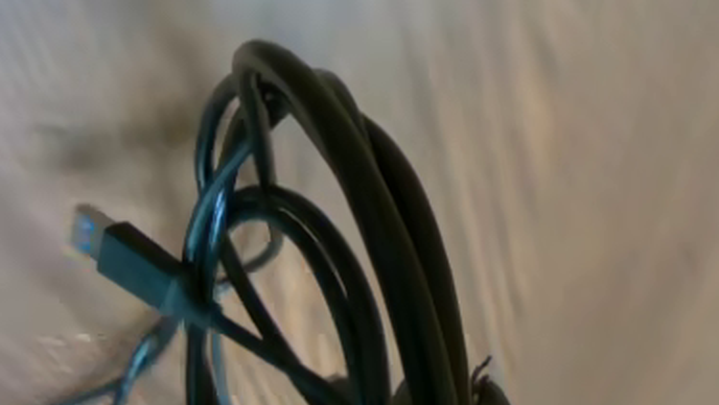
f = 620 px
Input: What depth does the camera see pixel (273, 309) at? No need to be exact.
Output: 29cm
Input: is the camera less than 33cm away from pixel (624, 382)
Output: no
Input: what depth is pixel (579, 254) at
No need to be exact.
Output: 37cm
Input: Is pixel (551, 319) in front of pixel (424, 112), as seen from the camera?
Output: no
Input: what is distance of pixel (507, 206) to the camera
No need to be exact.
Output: 30cm
